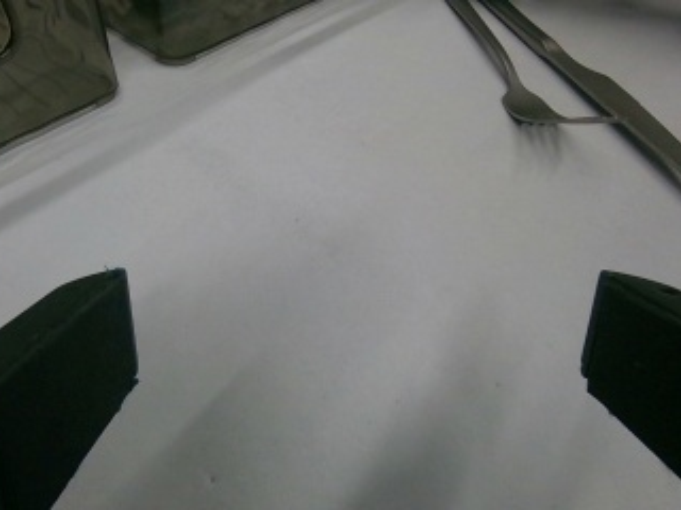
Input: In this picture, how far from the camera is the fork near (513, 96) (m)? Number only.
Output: 0.226
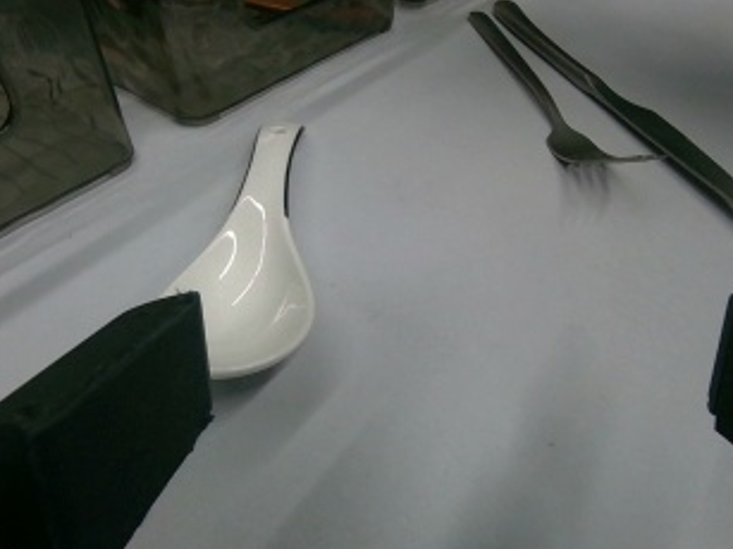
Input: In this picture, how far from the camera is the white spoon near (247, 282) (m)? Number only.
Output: 0.157
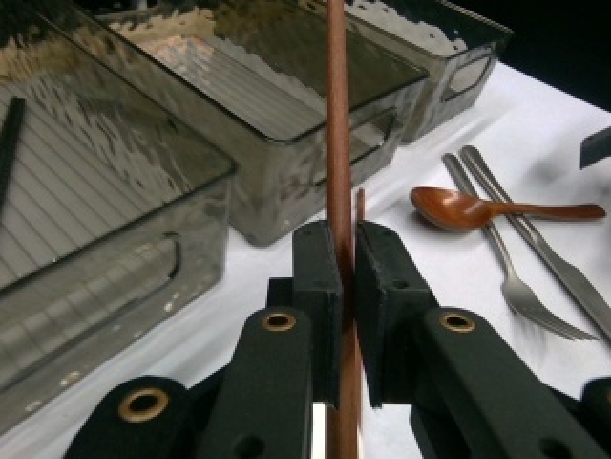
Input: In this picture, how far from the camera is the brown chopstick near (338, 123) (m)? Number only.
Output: 0.151
